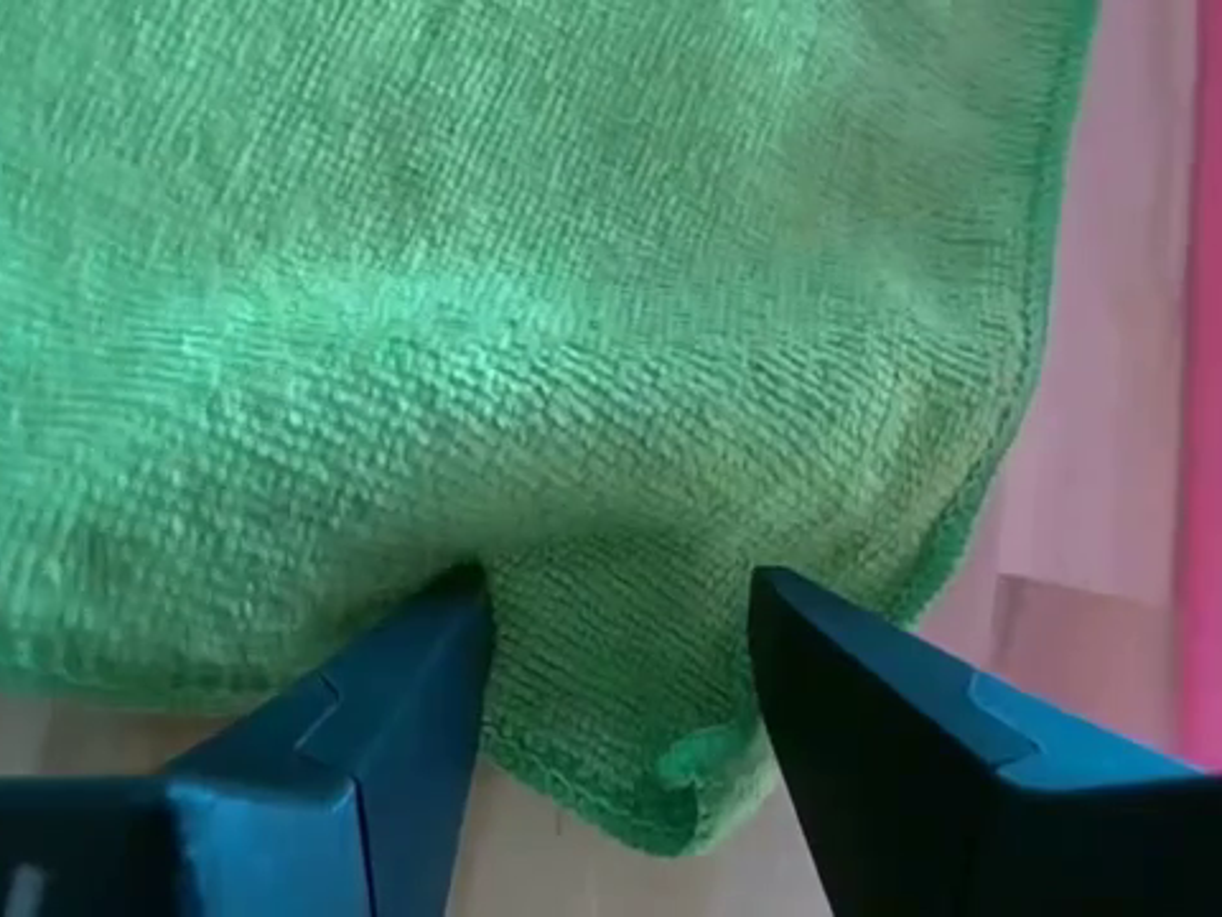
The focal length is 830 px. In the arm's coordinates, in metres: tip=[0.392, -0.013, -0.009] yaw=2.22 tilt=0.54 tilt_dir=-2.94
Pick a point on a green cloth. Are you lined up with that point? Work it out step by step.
Green cloth: pixel (258, 304)
Spot straight below the gripper: (621, 601)
Error right in the picture ≈ -0.046 m
Error up in the picture ≈ 0.035 m
Picture right, in the arm's axes = (cos(yaw), sin(yaw)) = (cos(2.22), sin(2.22)) = (-0.605, 0.797)
Picture up, in the arm's axes = (-sin(yaw), cos(yaw)) = (-0.797, -0.605)
Move = error right * picture right + error up * picture up = -0.046 * (-0.605, 0.797) + 0.035 * (-0.797, -0.605) = (0.000, -0.058) m
Target = tip + move = (0.392, -0.013) + (0.000, -0.058) = (0.392, -0.071) m
Distance to move = sqrt(0.000^2 + (-0.058)^2) = 0.058 m
Lined up (within 0.02 m)? 0.058 >= 0.02, so no
